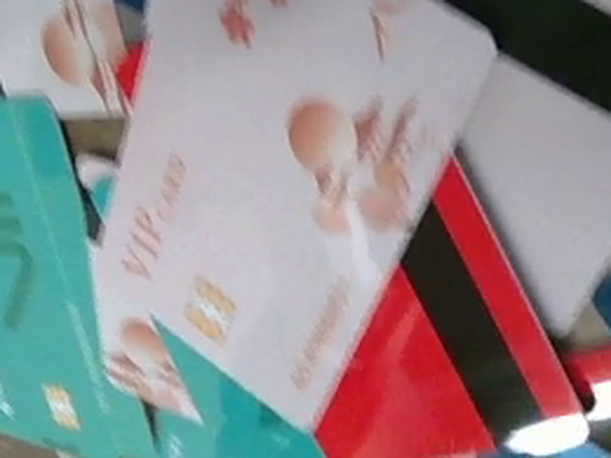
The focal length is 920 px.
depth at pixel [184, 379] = 0.190 meters
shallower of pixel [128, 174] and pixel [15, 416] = Pixel [128, 174]
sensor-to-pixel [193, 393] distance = 0.190 meters
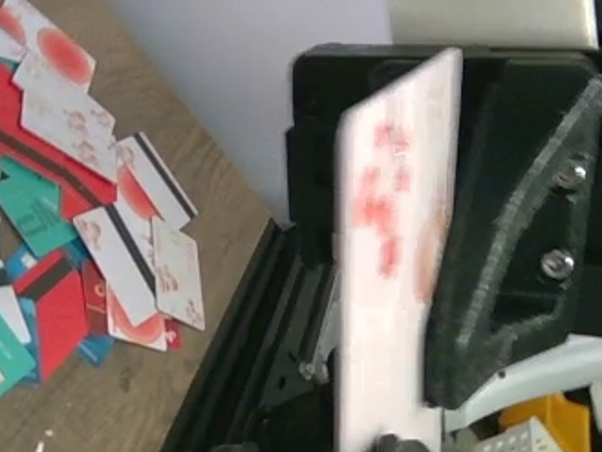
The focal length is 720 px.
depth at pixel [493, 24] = 0.177 meters
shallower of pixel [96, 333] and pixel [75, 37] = Pixel [96, 333]
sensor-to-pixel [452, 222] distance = 0.119 meters
